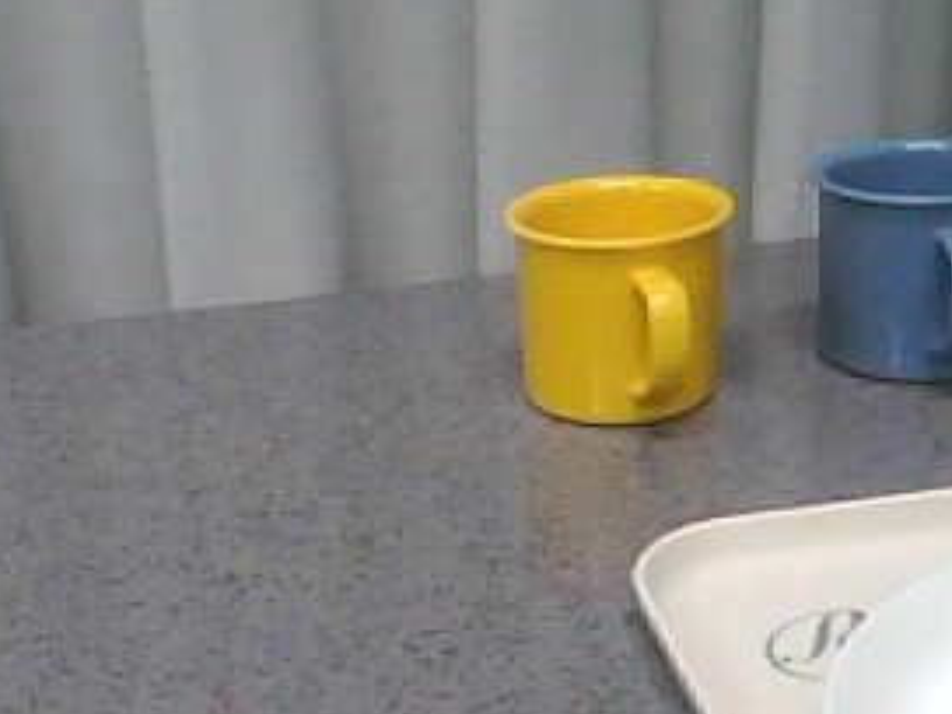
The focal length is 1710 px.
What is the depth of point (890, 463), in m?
0.54
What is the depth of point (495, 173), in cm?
72.4
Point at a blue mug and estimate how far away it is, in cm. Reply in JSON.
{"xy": [925, 218], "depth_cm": 56.4}
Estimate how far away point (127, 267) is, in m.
0.73
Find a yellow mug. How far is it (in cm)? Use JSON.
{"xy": [621, 253], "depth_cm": 54.9}
